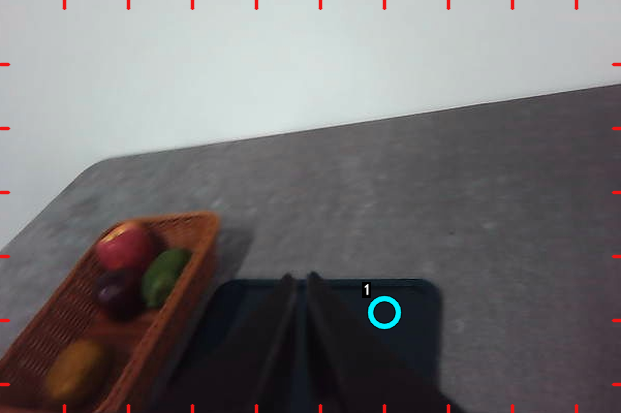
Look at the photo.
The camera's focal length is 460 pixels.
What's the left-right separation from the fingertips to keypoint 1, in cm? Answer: Right: 8.6 cm.
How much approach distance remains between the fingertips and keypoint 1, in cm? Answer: 28.4 cm.
